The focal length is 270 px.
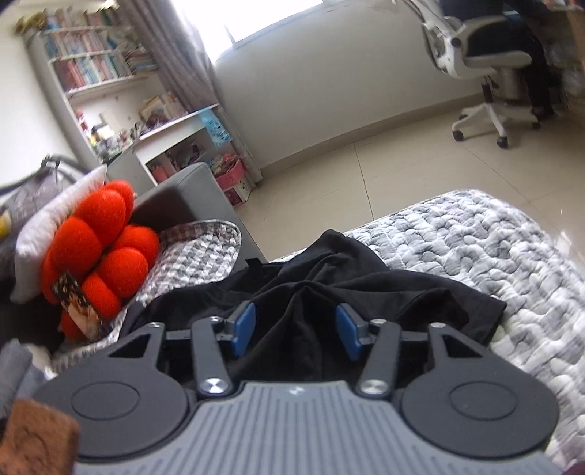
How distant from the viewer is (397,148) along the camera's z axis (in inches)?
59.33

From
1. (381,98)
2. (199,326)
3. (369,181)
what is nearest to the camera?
(199,326)

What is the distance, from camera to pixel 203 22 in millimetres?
1492

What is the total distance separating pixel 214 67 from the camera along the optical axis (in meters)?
1.715

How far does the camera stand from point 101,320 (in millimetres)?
441

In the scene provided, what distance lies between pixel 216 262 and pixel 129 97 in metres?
1.781

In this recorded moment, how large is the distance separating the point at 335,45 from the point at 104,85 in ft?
5.174

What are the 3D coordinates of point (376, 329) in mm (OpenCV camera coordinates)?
(30, 31, 91)

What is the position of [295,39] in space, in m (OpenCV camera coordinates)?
(0.008, -1.454, 1.553)

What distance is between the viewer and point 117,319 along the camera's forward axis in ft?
1.551

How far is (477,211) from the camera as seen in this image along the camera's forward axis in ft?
0.804

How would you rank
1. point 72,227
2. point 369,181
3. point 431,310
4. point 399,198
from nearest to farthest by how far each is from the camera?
point 431,310
point 72,227
point 399,198
point 369,181

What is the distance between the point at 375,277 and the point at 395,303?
5.1 centimetres

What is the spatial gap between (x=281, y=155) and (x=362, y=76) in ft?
2.933

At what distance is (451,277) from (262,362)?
0.168m

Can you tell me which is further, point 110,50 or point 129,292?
point 110,50

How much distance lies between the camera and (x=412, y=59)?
149.8 centimetres

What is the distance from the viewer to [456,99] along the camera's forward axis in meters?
1.595

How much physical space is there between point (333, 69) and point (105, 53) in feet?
5.297

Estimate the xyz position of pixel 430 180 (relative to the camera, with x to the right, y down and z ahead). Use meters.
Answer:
(0.610, -0.275, 1.084)

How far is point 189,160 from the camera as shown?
1771 mm

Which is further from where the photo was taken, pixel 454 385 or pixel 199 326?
pixel 199 326

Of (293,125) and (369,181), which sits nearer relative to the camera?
(369,181)
